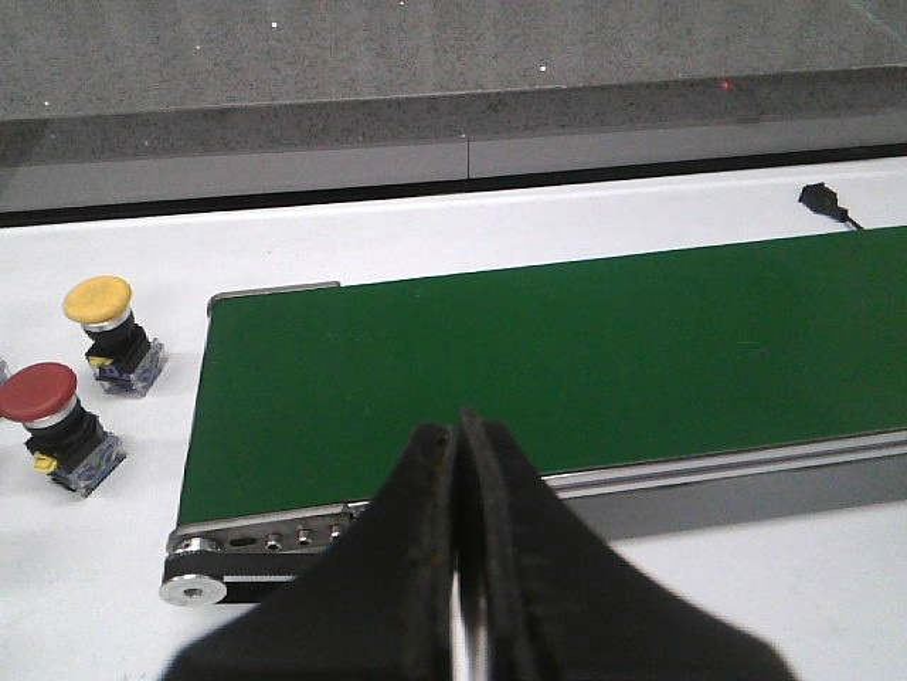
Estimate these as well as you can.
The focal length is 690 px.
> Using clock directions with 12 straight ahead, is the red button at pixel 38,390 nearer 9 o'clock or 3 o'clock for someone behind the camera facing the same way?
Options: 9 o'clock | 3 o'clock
9 o'clock
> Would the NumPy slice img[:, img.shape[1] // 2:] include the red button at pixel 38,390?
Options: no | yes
no
